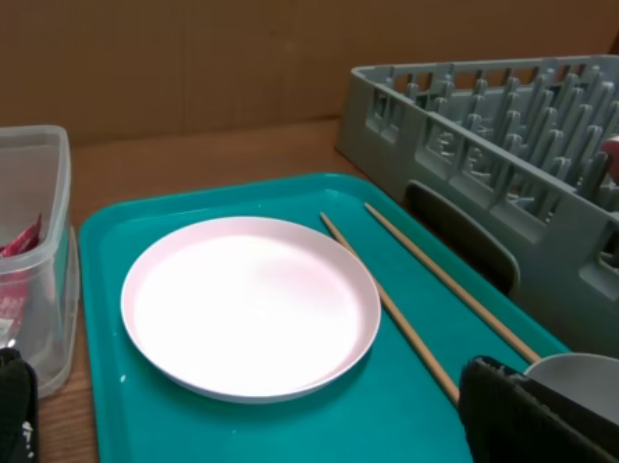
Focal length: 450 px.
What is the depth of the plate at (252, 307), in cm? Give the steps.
Actual size ≈ 18.4 cm
Edges: (121, 310), (380, 310)
Size in pixels = 380 − 121 = 259 px
Depth = focal length × actual size / size in pixels = 450 × 18.4 / 259 = 32.0 cm
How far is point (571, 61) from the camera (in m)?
0.669
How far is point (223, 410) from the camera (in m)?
0.273
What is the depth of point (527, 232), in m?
0.354
